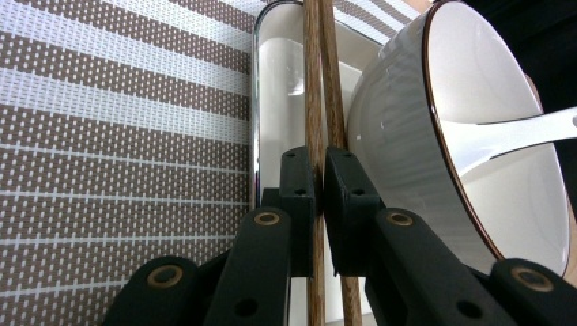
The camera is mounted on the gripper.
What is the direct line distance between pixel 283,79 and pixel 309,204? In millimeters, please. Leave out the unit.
82
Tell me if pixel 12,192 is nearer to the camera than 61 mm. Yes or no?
no
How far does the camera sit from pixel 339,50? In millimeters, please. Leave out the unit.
162
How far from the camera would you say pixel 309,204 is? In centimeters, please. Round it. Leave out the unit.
8
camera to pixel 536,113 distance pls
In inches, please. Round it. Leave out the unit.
6
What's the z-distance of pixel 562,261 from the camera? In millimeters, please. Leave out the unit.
116
